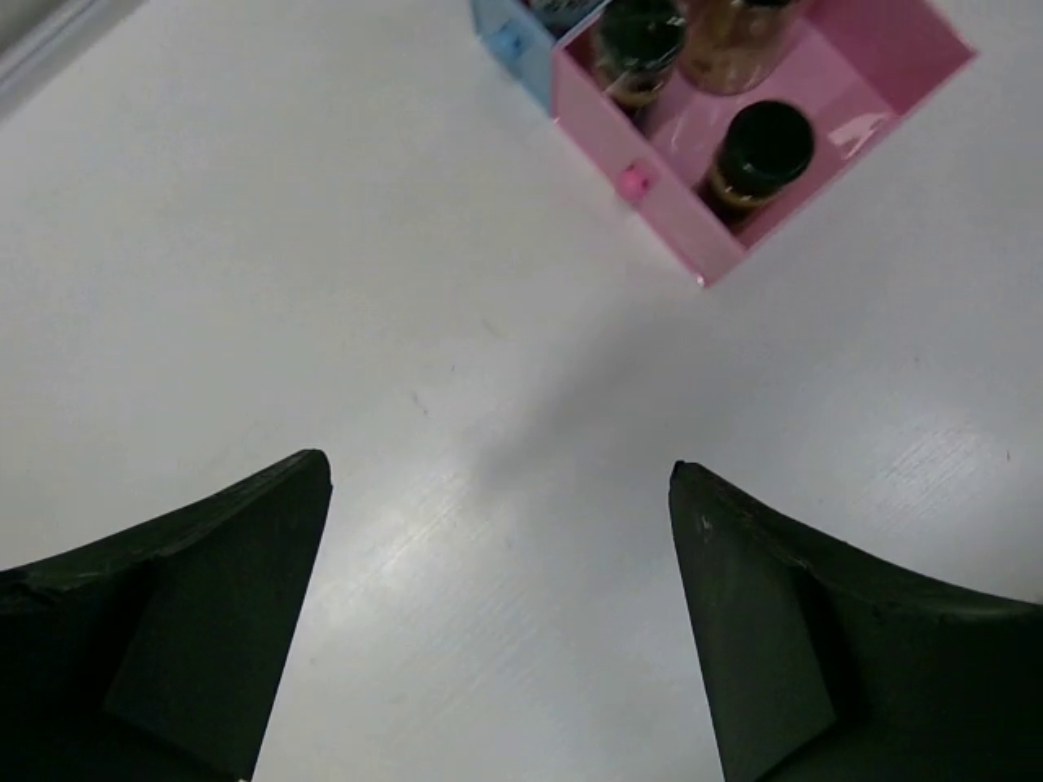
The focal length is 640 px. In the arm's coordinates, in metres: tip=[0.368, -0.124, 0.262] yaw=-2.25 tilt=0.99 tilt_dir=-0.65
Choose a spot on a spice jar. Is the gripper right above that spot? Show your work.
Spice jar: at (766, 153)
Where the gripper would land: (530, 466)
Gap right in the image ≈ 0.111 m
Gap up in the image ≈ 0.142 m
Image right, in the arm's axes = (cos(yaw), sin(yaw)) = (cos(-2.25), sin(-2.25)) = (-0.628, -0.778)
Image up, in the arm's axes = (-sin(yaw), cos(yaw)) = (0.778, -0.628)
Move = gap right × image right + gap up × image up = 0.111 × (-0.628, -0.778) + 0.142 × (0.778, -0.628) = (0.041, -0.176) m
Target = tip + move = (0.368, -0.124) + (0.041, -0.176) = (0.409, -0.300) m
Distance to move = √(0.041² + (-0.176)²) = 0.181 m
Lined up (within 0.02 m)? 0.181 ≥ 0.02, so no
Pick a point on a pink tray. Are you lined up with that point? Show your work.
Pink tray: at (867, 61)
Where the gripper would land: (530, 466)
Gap right in the image ≈ 0.204 m
Gap up in the image ≈ 0.244 m
Image right, in the arm's axes = (cos(yaw), sin(yaw)) = (cos(-2.25), sin(-2.25)) = (-0.628, -0.778)
Image up, in the arm's axes = (-sin(yaw), cos(yaw)) = (0.778, -0.628)
Move = gap right × image right + gap up × image up = 0.204 × (-0.628, -0.778) + 0.244 × (0.778, -0.628) = (0.062, -0.312) m
Target = tip + move = (0.368, -0.124) + (0.062, -0.312) = (0.430, -0.436) m
Distance to move = √(0.062² + (-0.312)²) = 0.318 m
Lined up (within 0.02 m)? 0.318 ≥ 0.02, so no
